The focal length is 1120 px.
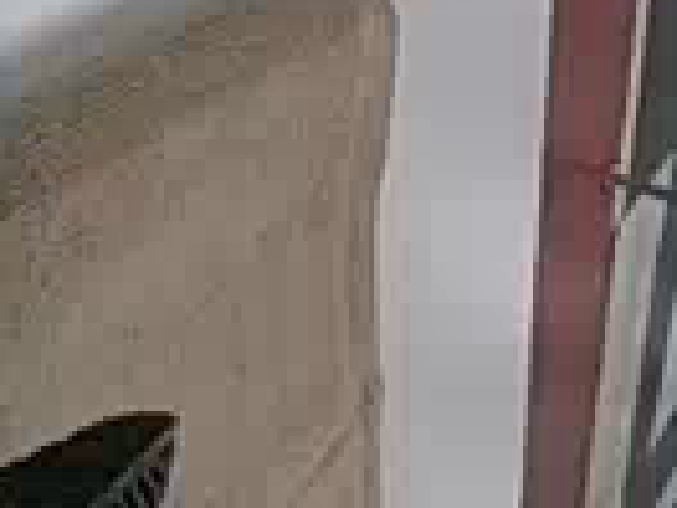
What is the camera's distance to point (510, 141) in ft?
1.86

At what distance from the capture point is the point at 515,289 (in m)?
0.65

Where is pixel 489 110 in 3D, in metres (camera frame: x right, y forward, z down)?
(0.073, 0.532, -0.069)

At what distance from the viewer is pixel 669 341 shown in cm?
544.0

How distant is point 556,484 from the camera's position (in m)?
4.36

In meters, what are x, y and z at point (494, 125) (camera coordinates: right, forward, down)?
(0.077, 0.546, -0.063)

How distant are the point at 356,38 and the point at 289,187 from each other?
51 mm

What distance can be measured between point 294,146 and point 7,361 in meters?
0.10

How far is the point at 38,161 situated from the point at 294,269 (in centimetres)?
11.9

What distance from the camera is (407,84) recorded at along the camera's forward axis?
0.46m

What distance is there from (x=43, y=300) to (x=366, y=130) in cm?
13.1

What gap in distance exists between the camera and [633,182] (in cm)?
359.2

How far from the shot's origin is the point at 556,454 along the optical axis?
4198mm

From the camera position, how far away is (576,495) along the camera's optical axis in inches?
188.42

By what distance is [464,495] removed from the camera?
69.3cm

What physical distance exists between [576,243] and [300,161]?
3305mm

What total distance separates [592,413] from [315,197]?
428.6 cm

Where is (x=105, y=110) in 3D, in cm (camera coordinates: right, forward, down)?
(-5.6, 30.0, -3.7)
